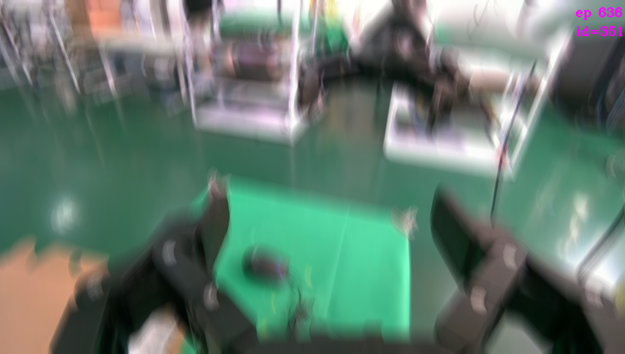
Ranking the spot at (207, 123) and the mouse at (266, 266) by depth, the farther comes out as the spot at (207, 123).
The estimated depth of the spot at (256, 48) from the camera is two hundred twenty-five centimetres.
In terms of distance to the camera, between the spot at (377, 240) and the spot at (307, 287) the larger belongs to the spot at (377, 240).
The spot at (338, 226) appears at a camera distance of eighty-one centimetres.
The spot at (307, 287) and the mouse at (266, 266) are ten centimetres apart.
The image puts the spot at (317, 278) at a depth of sixty-eight centimetres.
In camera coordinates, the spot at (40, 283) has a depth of sixty-six centimetres.
